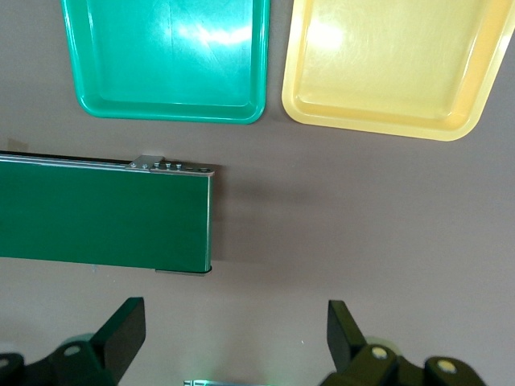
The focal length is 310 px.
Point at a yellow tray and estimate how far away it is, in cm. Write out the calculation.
Location: (394, 67)
Opposite edges: (285, 70), (497, 70)
Span in the image = 497 - 285 = 212 px
Physical span ≈ 26.5 cm
Distance from the camera = focal length · physical span / span in the image = 310 · 26.5 / 212 = 38.8 cm
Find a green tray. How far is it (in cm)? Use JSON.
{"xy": [165, 61], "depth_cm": 41.5}
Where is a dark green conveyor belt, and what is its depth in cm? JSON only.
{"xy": [105, 214], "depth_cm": 42.5}
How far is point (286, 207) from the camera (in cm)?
49.0
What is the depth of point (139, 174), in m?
0.40
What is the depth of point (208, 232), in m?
0.44
